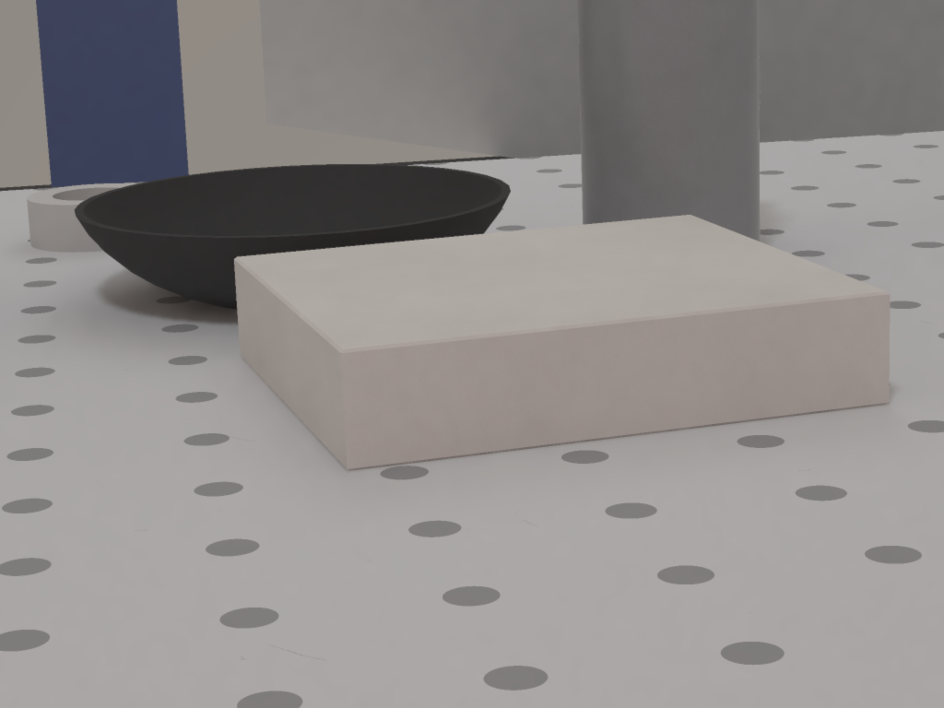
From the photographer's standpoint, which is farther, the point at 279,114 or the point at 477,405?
the point at 279,114

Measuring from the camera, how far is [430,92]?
5619 millimetres

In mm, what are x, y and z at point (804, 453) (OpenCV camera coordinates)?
(84, 25, 547)

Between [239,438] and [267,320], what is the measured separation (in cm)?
5.4

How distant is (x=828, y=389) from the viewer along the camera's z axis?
22.91 inches

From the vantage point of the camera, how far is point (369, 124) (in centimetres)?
585.4

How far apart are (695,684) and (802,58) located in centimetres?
431.1

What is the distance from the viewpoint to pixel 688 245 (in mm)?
655

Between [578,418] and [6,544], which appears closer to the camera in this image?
[6,544]

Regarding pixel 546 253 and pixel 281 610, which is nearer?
pixel 281 610

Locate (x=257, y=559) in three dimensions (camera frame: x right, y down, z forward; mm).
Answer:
(-48, 46, 482)

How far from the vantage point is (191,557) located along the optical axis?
485 millimetres

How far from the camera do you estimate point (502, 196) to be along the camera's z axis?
74.5 cm

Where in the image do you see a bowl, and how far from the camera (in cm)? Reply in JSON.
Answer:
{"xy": [278, 213], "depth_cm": 82.3}

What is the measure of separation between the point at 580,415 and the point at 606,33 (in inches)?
9.27

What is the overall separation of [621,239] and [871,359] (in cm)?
11.1

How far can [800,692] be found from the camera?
397 mm

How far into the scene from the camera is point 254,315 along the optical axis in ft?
2.105
